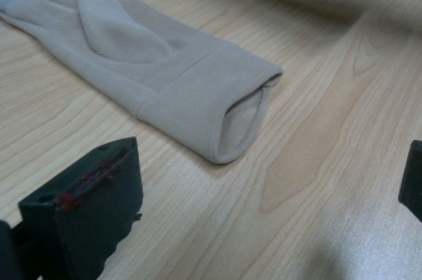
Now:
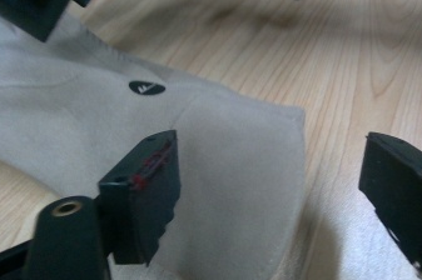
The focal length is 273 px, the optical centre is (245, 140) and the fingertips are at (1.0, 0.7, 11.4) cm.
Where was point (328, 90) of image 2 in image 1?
[318, 64]
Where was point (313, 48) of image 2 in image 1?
[322, 30]
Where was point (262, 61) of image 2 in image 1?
[278, 35]
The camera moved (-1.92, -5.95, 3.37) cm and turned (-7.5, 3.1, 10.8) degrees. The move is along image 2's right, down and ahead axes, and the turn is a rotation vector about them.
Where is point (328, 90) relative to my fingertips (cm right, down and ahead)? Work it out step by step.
Same point in image 1: (318, 64)
Lens distortion: small
Without the rotation = (318, 64) rotated by (7.5, -3.1, -10.8) degrees = (286, 13)
Parallax in y = 13 - 90 = -77 px
Pixels from centre = 13 - 140 = -127 px
Depth = (focal length * move down - pixels from centre * move ahead) / parallax = (273 * (-5.95) - (-127) * 3.37) / (-77) = (-1624.35 - (-427.99)) / (-77) = -1196.36 / (-77) = 15.5 cm
Right of the camera = (x - centre x) * depth / focal length = (328 - 245) * 15.5 / 273 = 4.7 cm
Down from the camera = (y - centre y) * depth / focal length = (90 - 140) * 15.5 / 273 = -2.8 cm
From the fingertips = (right, down, depth) - fingertips = (4.7, -2.8, 15.5) - (1.0, 0.7, 11.4) = (3.7, -3.5, 4.1) cm
Would the fingertips close on that exact spot? no
